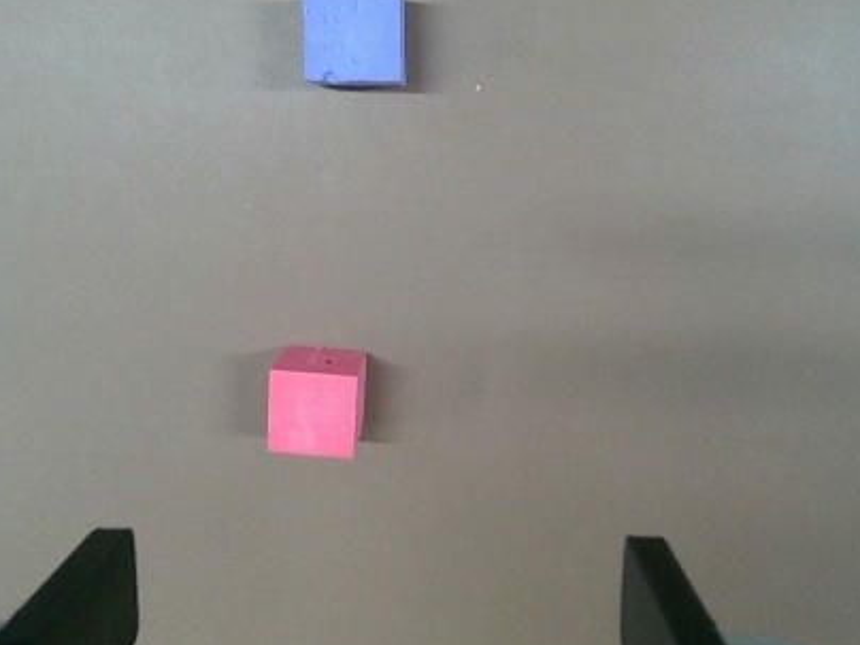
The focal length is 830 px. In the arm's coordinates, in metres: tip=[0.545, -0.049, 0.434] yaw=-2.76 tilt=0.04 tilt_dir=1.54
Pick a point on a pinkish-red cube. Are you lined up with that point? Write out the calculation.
Pinkish-red cube: at (313, 379)
Spot straight below the gripper: (429, 278)
Gap right in the image ≈ -0.078 m
Gap up in the image ≈ -0.059 m
Image right, in the arm's axes = (cos(yaw), sin(yaw)) = (cos(-2.76), sin(-2.76)) = (-0.928, -0.372)
Image up, in the arm's axes = (-sin(yaw), cos(yaw)) = (0.372, -0.928)
Move = gap right × image right + gap up × image up = -0.078 × (-0.928, -0.372) + (-0.059) × (0.372, -0.928) = (0.050, 0.084) m
Target = tip + move = (0.545, -0.049) + (0.050, 0.084) = (0.595, 0.035) m
Length of the move = √(0.050² + 0.084²) = 0.098 m
Lined up (within 0.02 m)? 0.098 ≥ 0.02, so no
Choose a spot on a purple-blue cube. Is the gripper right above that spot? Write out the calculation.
Purple-blue cube: at (352, 22)
Spot straight below the gripper: (429, 278)
Gap right in the image ≈ -0.043 m
Gap up in the image ≈ 0.171 m
Image right, in the arm's axes = (cos(yaw), sin(yaw)) = (cos(-2.76), sin(-2.76)) = (-0.928, -0.372)
Image up, in the arm's axes = (-sin(yaw), cos(yaw)) = (0.372, -0.928)
Move = gap right × image right + gap up × image up = -0.043 × (-0.928, -0.372) + 0.171 × (0.372, -0.928) = (0.104, -0.143) m
Target = tip + move = (0.545, -0.049) + (0.104, -0.143) = (0.649, -0.192) m
Length of the move = √(0.104² + (-0.143)²) = 0.177 m
Lined up (within 0.02 m)? 0.177 ≥ 0.02, so no
